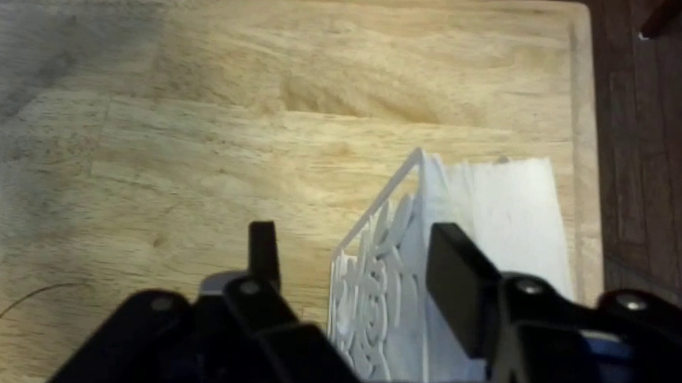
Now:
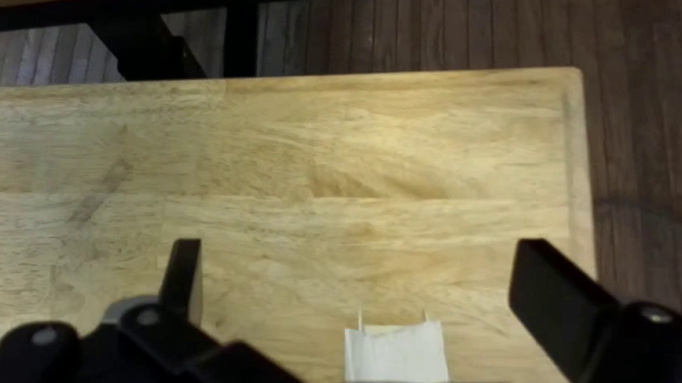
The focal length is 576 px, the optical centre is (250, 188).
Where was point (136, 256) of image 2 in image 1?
[66, 159]
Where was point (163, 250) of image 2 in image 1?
[101, 157]
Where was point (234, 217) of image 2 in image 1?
[190, 124]
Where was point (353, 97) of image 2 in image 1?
[341, 10]
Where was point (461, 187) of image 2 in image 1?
[455, 112]
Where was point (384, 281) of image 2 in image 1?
[359, 207]
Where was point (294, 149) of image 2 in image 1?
[268, 58]
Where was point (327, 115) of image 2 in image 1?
[309, 26]
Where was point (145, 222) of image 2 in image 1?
[83, 122]
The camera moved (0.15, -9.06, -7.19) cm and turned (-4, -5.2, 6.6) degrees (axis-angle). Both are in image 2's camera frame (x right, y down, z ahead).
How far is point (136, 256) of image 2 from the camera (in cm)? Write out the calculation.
Match in image 1: (66, 159)
Lens distortion: small
Corrected for the turn = (66, 159) rotated by (4, 5.2, -6.6) degrees = (117, 138)
Shift in y = 138 - 256 = -118 px
Pixels from centre = 138 - 188 = -50 px
Depth = (focal length · move down - pixels from centre · move ahead) / shift = (576 · (-9.06) - (-50) · (-7.19)) / (-118) = (-5218.56 - 359.5) / (-118) = -5578.06 / (-118) = 47.3 cm
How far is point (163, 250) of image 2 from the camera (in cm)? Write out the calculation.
Match in image 1: (101, 157)
Lens distortion: small
Corrected for the turn = (101, 157) rotated by (4, 5.2, -6.6) degrees = (150, 132)
Shift in y = 132 - 250 = -118 px
Pixels from centre = 132 - 188 = -56 px
Depth = (focal length · move down - pixels from centre · move ahead) / shift = (576 · (-9.06) - (-56) · (-7.19)) / (-118) = (-5218.56 - 402.64) / (-118) = -5621.2 / (-118) = 47.6 cm
